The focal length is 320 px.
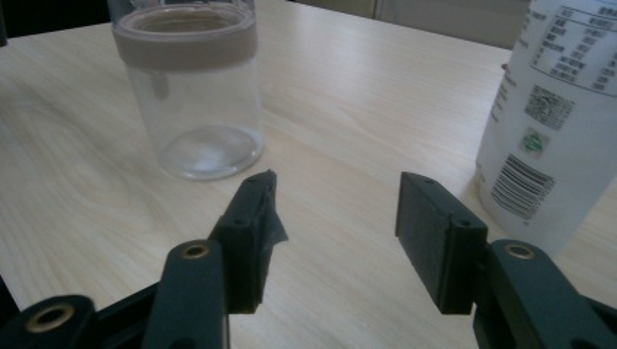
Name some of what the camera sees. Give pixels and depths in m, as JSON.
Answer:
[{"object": "pouch", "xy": [546, 131], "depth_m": 0.152}, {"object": "jar", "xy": [194, 93], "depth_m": 0.173}]

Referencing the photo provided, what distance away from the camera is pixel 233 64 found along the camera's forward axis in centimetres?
16.8

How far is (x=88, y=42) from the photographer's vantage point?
16.90 inches

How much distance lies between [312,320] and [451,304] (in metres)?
0.083

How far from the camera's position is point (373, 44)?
1.467 ft

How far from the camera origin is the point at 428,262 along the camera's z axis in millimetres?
83

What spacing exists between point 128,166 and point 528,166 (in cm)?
25.2

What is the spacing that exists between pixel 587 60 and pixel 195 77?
18.0 cm

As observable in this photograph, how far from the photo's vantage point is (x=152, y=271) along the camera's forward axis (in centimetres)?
16.2

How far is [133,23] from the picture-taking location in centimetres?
17.0

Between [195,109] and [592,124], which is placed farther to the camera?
[195,109]

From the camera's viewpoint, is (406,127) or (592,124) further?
(406,127)

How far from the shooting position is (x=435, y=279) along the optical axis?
79mm

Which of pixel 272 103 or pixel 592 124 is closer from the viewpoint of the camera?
pixel 592 124

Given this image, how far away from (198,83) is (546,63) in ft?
0.565

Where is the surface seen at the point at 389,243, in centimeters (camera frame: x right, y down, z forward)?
(4.6, 3.9, 17.9)

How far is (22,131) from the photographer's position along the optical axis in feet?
0.845

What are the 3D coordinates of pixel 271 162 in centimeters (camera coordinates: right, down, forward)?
(-2.7, -0.9, 23.4)
